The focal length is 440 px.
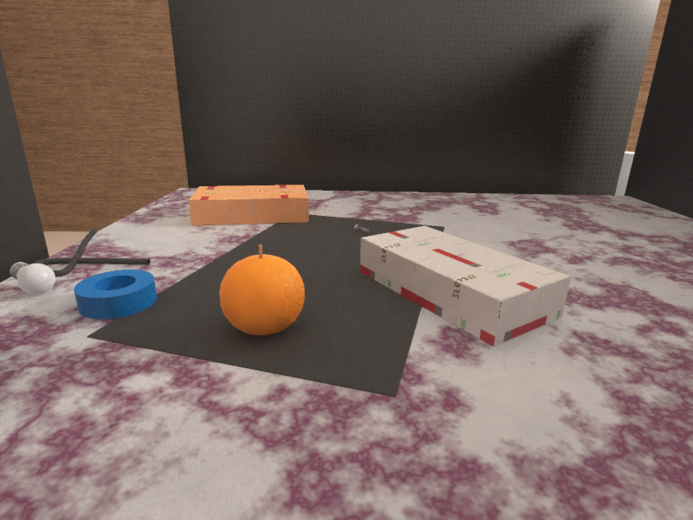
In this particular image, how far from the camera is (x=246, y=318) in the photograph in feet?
0.999

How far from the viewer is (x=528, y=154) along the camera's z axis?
2.972 ft

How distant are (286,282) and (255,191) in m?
0.377

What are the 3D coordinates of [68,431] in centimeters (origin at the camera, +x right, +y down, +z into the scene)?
(-15.1, 9.3, 23.6)

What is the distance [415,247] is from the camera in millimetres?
414

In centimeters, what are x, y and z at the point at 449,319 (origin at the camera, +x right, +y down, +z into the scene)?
(8.4, 4.8, 35.5)

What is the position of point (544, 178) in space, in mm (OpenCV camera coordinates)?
(419, -172, 923)

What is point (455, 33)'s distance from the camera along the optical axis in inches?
32.63

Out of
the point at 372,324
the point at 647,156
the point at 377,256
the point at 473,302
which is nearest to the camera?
the point at 473,302

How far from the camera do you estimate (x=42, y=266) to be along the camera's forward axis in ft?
1.278

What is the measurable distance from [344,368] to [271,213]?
37.1 centimetres

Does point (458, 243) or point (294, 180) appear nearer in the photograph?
point (458, 243)

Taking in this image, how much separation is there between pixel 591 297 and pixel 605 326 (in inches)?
2.28

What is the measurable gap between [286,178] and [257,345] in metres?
0.656

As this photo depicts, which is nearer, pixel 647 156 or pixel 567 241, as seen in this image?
pixel 567 241

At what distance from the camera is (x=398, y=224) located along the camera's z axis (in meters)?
0.634

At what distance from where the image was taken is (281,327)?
1.043 ft

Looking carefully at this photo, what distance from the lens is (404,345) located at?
12.66 inches

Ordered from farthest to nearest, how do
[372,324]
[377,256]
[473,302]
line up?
1. [377,256]
2. [372,324]
3. [473,302]

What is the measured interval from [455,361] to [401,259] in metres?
0.117

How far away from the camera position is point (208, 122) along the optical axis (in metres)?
0.889

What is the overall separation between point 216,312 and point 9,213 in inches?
27.59
